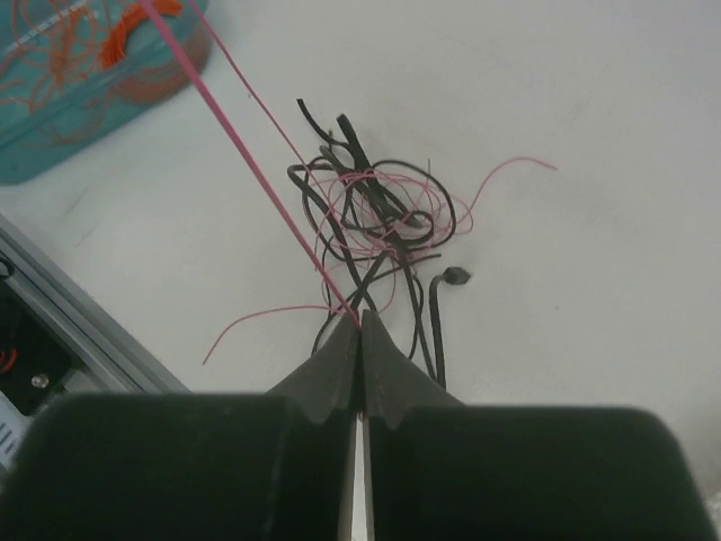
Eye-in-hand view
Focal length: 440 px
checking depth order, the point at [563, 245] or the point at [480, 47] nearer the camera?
the point at [563, 245]
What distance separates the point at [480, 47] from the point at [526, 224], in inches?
7.9 in
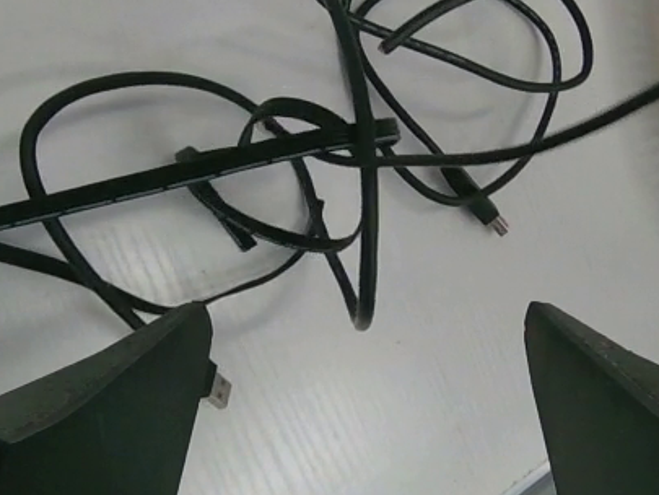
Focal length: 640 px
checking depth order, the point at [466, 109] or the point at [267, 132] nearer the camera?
the point at [267, 132]
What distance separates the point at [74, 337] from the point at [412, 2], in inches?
9.5 in
